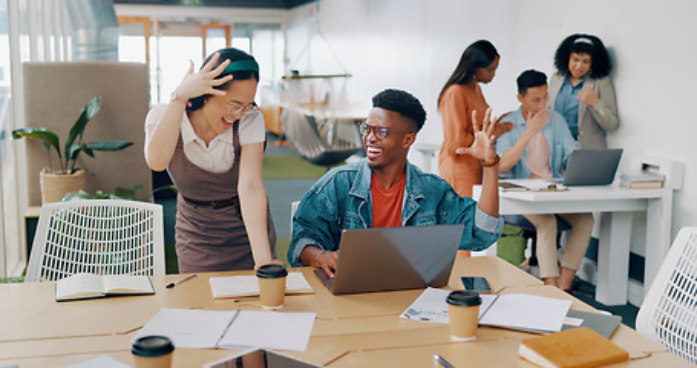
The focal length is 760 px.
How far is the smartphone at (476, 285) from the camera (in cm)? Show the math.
Edges: (462, 284), (490, 285)
Real size across the line of sight ~ 8.0 cm
Size in the image = sqrt((490 - 462)**2 + (285 - 284)**2) = 28 px
Distance = focal length * real size / size in the image = 760 * 8.0 / 28 = 217.1 cm
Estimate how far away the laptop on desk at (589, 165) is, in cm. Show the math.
Edges: (566, 168), (618, 167)
Real size across the line of sight ~ 28.8 cm
Size in the image = sqrt((618 - 566)**2 + (168 - 167)**2) = 52 px
Distance = focal length * real size / size in the image = 760 * 28.8 / 52 = 420.9 cm
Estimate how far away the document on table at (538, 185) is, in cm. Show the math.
Edges: (499, 185), (568, 187)
Real size across the line of sight ~ 37.5 cm
Size in the image = sqrt((568 - 499)**2 + (187 - 185)**2) = 69 px
Distance = focal length * real size / size in the image = 760 * 37.5 / 69 = 413.0 cm
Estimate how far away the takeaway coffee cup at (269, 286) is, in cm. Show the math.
Edges: (271, 263), (271, 309)
Real size across the line of sight ~ 11.8 cm
Size in the image = 309 - 263 = 46 px
Distance = focal length * real size / size in the image = 760 * 11.8 / 46 = 195.0 cm
